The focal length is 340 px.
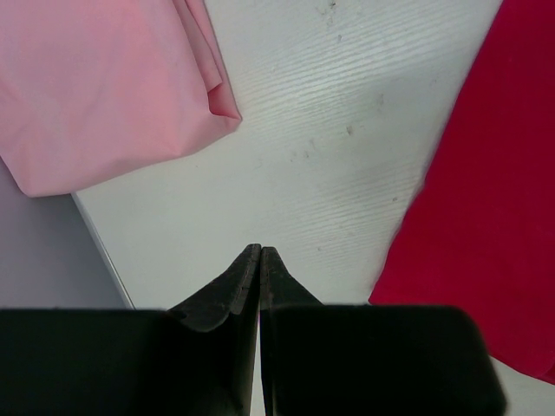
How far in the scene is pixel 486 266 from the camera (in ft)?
0.820

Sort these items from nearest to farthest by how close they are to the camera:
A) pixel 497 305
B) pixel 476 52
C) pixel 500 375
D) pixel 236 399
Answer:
pixel 236 399, pixel 476 52, pixel 497 305, pixel 500 375

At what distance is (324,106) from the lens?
251mm

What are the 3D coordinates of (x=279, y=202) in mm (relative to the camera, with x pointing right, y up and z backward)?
(5, 9, -287)

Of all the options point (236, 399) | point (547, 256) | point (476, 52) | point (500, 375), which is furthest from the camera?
point (500, 375)

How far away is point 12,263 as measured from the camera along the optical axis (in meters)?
0.328

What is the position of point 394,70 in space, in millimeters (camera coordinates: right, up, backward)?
(82, 98, -230)

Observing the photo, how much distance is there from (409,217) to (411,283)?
0.183 ft

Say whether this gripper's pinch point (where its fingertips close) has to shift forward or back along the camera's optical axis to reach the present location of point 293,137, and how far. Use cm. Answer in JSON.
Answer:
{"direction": "forward", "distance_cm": 11.6}

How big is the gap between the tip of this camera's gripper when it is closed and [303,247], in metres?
0.149

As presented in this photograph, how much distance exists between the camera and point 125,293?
404 mm

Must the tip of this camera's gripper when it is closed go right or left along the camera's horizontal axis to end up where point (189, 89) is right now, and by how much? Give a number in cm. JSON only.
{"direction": "left", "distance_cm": 5.4}

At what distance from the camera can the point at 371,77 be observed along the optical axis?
0.236 metres

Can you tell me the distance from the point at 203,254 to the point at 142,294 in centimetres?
9.9

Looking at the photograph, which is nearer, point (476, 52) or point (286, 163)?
point (476, 52)

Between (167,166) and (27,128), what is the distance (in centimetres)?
14.1

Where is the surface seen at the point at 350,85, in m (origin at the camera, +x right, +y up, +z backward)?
(0.055, 0.091, -0.241)

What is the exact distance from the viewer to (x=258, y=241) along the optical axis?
305 mm

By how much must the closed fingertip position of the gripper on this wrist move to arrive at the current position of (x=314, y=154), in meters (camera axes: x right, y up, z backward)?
(0.037, 0.063, -0.116)

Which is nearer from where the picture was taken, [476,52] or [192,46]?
[476,52]

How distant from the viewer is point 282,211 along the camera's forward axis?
0.289 meters

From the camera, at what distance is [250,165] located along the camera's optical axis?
283mm

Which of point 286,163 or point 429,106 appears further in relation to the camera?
point 286,163

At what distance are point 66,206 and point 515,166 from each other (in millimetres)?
434

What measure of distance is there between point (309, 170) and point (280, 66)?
81 millimetres

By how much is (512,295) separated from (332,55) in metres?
0.222

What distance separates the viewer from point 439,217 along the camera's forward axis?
0.823 ft
